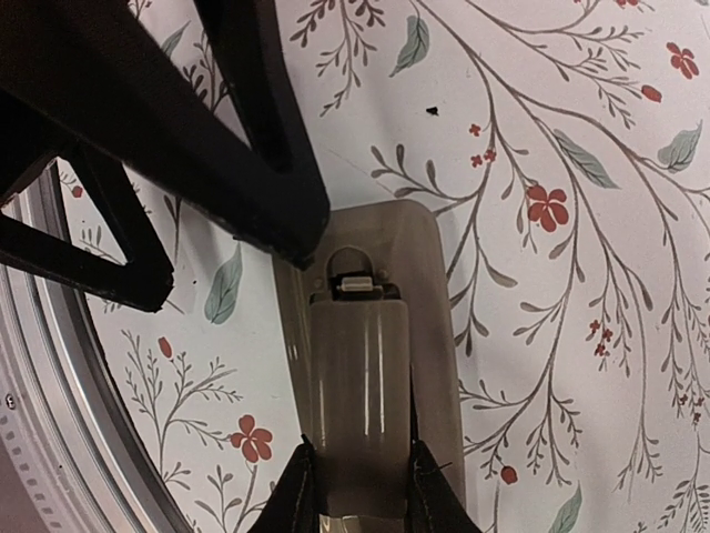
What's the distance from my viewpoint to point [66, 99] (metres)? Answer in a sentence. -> The depth is 0.032 m.
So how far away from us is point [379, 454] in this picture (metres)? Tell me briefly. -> Close to 0.079 m.
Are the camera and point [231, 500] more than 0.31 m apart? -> no
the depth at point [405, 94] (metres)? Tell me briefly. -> About 0.117 m from the camera.
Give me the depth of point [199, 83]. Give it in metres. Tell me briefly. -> Depth: 0.130 m.
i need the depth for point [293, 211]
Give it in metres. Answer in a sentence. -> It's about 0.065 m away.
